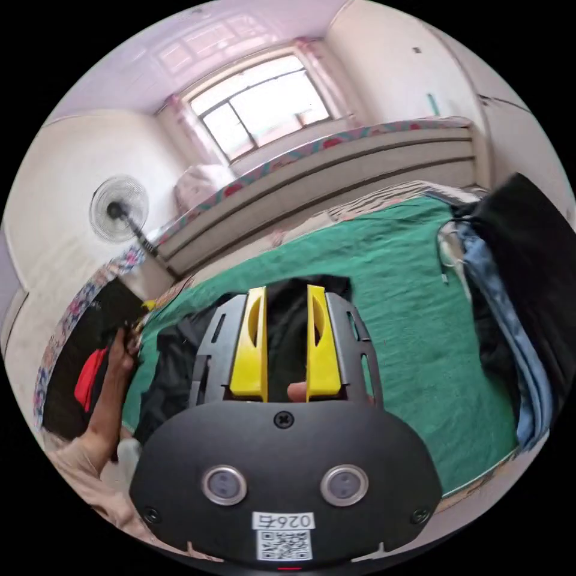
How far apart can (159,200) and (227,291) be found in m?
2.815

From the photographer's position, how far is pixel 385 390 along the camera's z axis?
0.278 metres

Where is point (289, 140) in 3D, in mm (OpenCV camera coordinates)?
(56, -3424, 2875)

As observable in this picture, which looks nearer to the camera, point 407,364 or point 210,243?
point 407,364

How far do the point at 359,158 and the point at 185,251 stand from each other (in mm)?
2297

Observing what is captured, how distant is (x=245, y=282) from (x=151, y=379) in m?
0.785

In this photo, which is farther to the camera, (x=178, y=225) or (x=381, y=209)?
(x=178, y=225)

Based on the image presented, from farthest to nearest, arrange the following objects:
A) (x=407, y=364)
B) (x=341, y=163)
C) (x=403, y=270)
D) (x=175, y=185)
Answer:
1. (x=175, y=185)
2. (x=341, y=163)
3. (x=403, y=270)
4. (x=407, y=364)

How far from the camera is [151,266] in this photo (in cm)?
179.4

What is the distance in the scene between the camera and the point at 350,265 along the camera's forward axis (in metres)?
0.574

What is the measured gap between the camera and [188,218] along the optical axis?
1665 mm

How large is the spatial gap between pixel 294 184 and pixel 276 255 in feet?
3.586

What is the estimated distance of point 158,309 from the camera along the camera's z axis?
4.177 feet

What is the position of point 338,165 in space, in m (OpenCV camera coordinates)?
(0.505, -1.257, 1.338)

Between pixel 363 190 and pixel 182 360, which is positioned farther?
pixel 363 190

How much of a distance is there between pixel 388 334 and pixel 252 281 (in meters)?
0.629

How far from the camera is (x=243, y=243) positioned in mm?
1887

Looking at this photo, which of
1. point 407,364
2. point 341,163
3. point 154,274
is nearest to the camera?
point 407,364

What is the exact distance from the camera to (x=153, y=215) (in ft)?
6.694

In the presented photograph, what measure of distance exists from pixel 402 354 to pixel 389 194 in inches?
39.31

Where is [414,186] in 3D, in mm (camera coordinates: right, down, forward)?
(832, -690, 779)

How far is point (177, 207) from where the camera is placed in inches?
98.65

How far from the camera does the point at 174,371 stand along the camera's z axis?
0.590 meters
